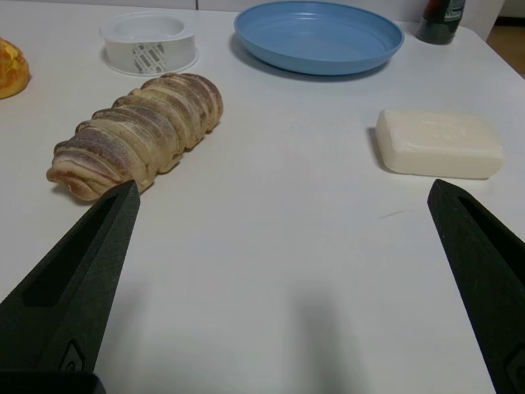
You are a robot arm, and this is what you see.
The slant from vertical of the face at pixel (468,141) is 85°.
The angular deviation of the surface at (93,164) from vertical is 55°.
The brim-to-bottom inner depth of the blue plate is 2.2 cm.
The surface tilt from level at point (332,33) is 9°.
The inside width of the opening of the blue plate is 18.4 cm.
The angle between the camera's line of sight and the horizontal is 42°.
